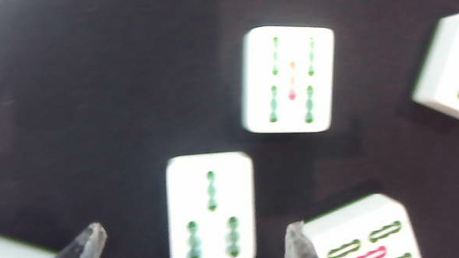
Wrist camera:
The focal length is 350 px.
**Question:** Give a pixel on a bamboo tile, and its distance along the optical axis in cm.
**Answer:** [212, 210], 14.3 cm

